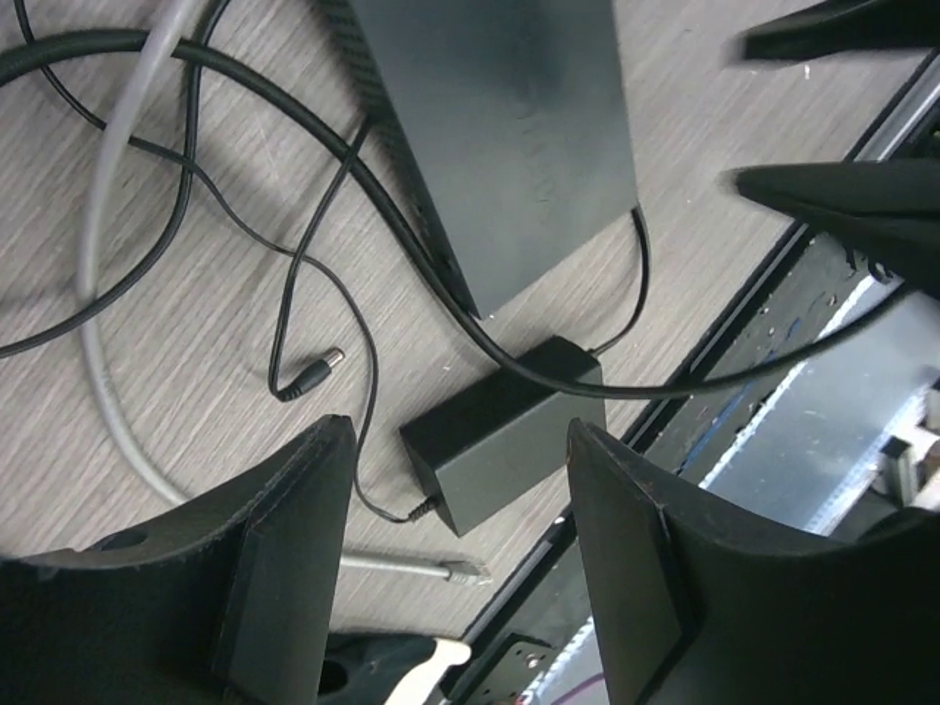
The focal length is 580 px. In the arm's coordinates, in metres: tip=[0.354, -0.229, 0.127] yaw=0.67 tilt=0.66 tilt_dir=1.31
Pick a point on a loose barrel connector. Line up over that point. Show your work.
Loose barrel connector: at (312, 375)
Spot straight below the gripper: (312, 286)
Gap right in the image ~ -0.009 m
Gap up in the image ~ -0.034 m
Image right, in the arm's axes = (cos(yaw), sin(yaw)) = (cos(0.67), sin(0.67)) = (0.784, 0.621)
Image up, in the arm's axes = (-sin(yaw), cos(yaw)) = (-0.621, 0.784)
Move = gap right * image right + gap up * image up = -0.009 * (0.784, 0.621) + (-0.034) * (-0.621, 0.784) = (0.014, -0.032) m
Goal = tip + move = (0.354, -0.229) + (0.014, -0.032) = (0.368, -0.261) m
Distance to move = sqrt(0.014**2 + (-0.032)**2) = 0.035 m
Lined up before the move (within 0.02 m)? 0.035 >= 0.02, so no
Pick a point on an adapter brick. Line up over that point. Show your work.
Adapter brick: at (500, 426)
Spot straight below the gripper: (312, 286)
Gap right in the image ~ 0.072 m
Gap up in the image ~ -0.077 m
Image right, in the arm's axes = (cos(yaw), sin(yaw)) = (cos(0.67), sin(0.67)) = (0.784, 0.621)
Image up, in the arm's axes = (-sin(yaw), cos(yaw)) = (-0.621, 0.784)
Move = gap right * image right + gap up * image up = 0.072 * (0.784, 0.621) + (-0.077) * (-0.621, 0.784) = (0.104, -0.016) m
Goal = tip + move = (0.354, -0.229) + (0.104, -0.016) = (0.458, -0.245) m
Distance to move = sqrt(0.104**2 + (-0.016)**2) = 0.105 m
Lined up before the move (within 0.02 m)? 0.105 >= 0.02, so no
